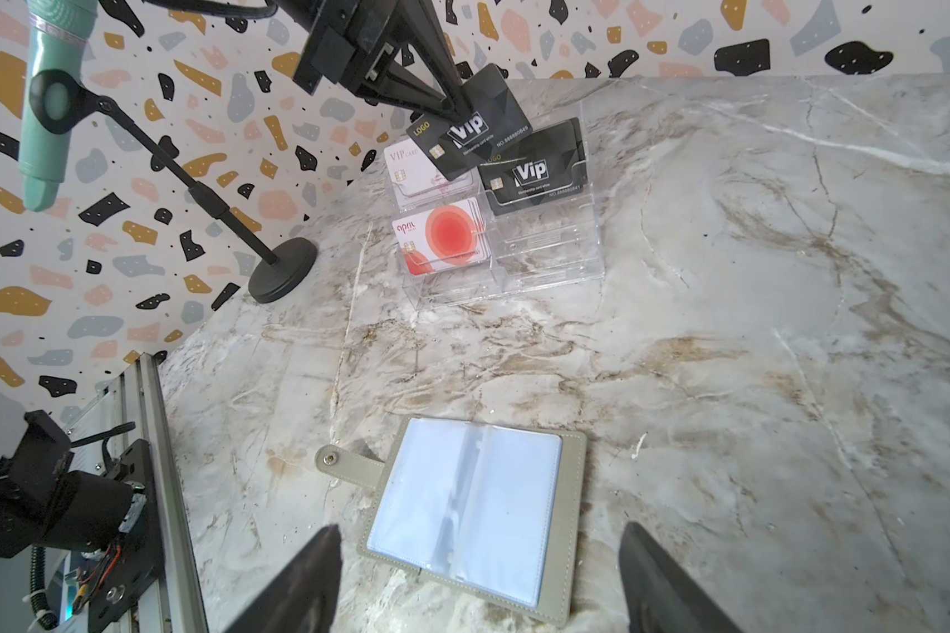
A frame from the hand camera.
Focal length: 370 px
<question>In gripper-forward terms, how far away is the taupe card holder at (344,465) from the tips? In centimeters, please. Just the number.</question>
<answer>18</answer>
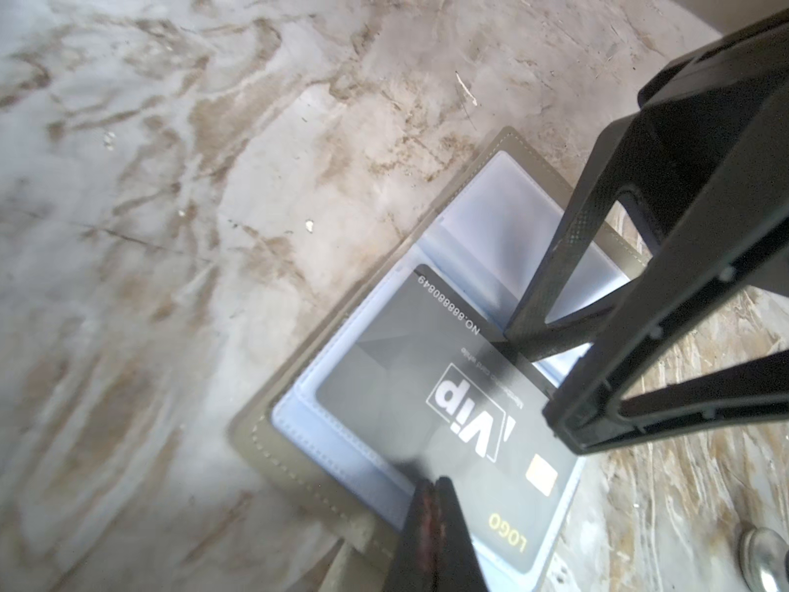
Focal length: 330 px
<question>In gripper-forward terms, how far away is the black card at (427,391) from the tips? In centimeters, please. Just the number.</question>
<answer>2</answer>
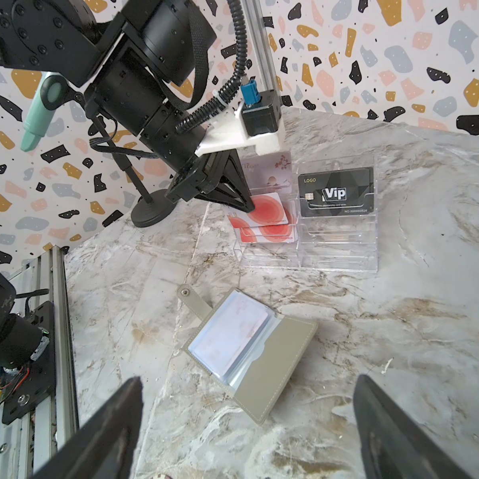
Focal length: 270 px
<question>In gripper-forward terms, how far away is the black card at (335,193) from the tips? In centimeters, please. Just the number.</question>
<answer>25</answer>
